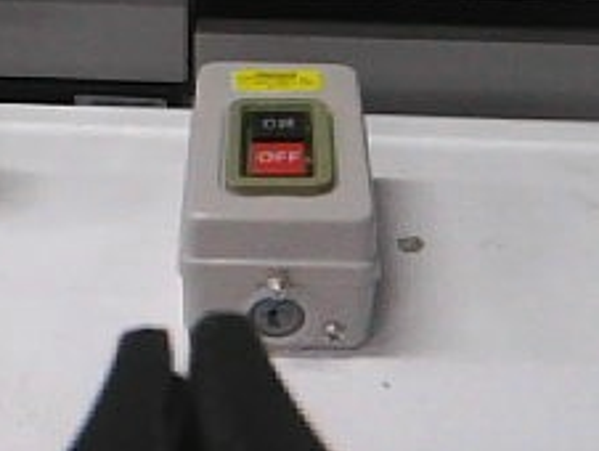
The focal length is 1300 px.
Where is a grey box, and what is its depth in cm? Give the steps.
Pixel: (284, 205)
Opposite edges: (184, 206), (377, 206)
Size in the image = 377 - 184 = 193 px
True size ~ 5.6 cm
Distance from the camera = focal length * true size / size in the image = 1300 * 5.6 / 193 = 37.7 cm
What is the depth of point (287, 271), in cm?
38.2
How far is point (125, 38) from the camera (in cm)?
53.7
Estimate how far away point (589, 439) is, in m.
0.365
